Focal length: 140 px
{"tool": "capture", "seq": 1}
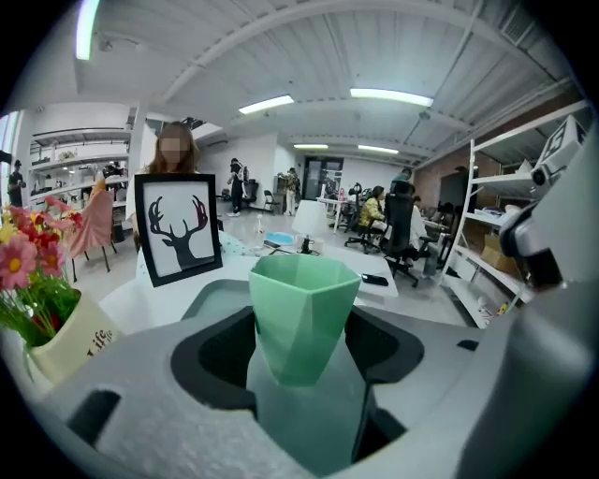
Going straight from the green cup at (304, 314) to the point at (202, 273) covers 289 mm.
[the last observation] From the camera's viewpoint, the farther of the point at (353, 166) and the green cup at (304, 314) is the point at (353, 166).
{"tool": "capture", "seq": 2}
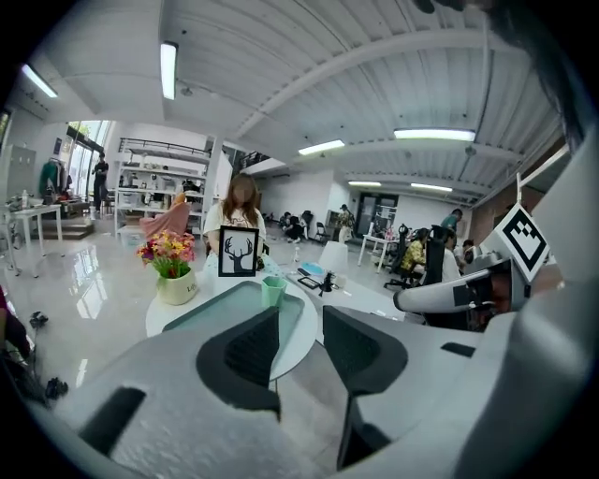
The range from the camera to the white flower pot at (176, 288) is 292 mm.
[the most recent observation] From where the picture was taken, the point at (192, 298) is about 338 mm away.
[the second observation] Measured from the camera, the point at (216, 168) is 2970 mm away.
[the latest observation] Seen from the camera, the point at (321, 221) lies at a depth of 5005 mm.
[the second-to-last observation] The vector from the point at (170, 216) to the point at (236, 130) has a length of 5316 mm.
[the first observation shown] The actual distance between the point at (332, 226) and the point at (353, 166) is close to 3093 mm.
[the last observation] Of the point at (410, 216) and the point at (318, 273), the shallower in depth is the point at (318, 273).
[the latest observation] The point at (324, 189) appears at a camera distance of 4944 mm.
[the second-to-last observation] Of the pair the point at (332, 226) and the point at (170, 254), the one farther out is the point at (332, 226).
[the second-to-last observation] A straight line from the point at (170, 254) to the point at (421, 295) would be 2061 mm long.
